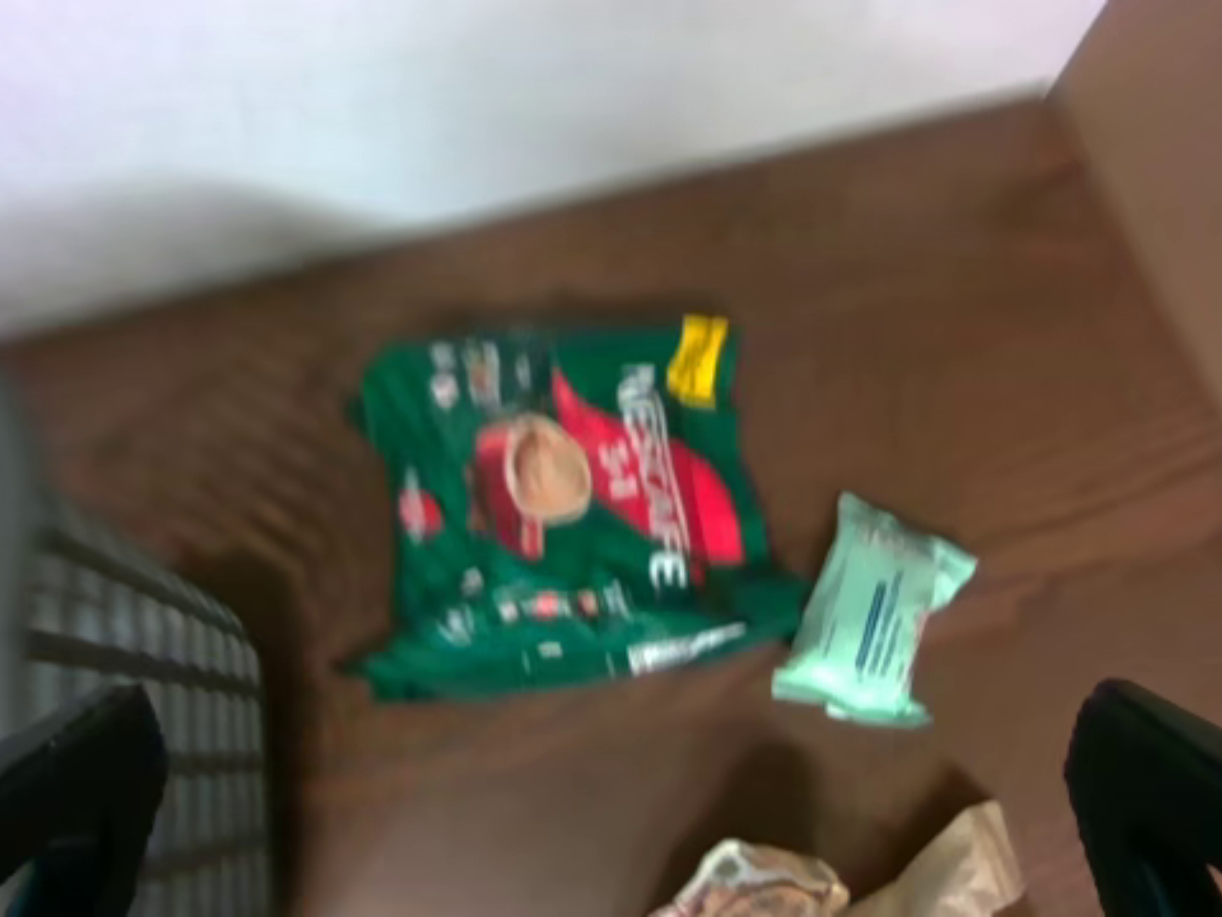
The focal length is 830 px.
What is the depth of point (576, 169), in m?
0.559
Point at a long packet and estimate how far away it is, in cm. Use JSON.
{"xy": [897, 571], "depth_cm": 45.1}
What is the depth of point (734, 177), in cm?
58.8
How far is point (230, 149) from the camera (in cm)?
46.3
